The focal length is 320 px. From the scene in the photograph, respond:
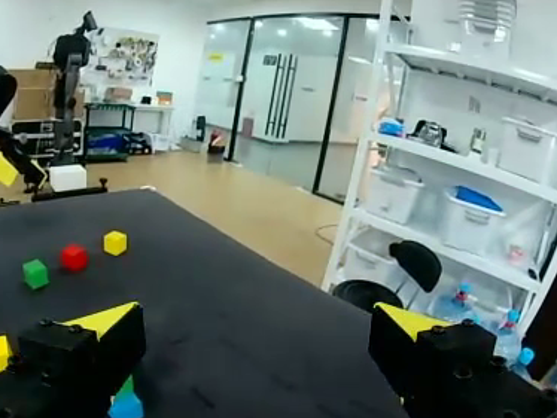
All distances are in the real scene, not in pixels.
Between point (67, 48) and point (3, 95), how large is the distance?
8.137 feet

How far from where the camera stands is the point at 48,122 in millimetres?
2615

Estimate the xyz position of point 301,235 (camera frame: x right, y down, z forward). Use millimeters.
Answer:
(194, 225, 2638)

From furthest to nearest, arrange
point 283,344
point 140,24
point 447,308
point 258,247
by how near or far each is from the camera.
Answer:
1. point 140,24
2. point 258,247
3. point 447,308
4. point 283,344

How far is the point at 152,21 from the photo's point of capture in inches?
149.13

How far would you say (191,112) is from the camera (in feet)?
15.88

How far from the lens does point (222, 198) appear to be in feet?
10.20

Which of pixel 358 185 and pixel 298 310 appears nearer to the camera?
pixel 298 310

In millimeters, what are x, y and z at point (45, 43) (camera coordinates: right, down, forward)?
(-3080, -2174, 2884)

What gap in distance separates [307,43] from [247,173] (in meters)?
1.87

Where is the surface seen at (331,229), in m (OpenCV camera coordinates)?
(0.485, 0.193, 2.866)

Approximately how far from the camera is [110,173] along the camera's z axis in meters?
3.19

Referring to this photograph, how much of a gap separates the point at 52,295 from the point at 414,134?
5.147ft

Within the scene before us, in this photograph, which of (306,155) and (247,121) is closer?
(306,155)

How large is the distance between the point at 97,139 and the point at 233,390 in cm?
398.7

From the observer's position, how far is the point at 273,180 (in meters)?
4.03

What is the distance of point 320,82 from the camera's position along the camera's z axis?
3496mm

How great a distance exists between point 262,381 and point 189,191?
9.765ft

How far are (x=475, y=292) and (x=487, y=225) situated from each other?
16.97 inches

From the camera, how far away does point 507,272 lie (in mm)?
1145

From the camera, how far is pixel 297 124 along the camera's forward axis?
12.563 feet

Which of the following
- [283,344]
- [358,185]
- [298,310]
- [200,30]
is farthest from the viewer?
[200,30]

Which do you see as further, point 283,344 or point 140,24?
point 140,24
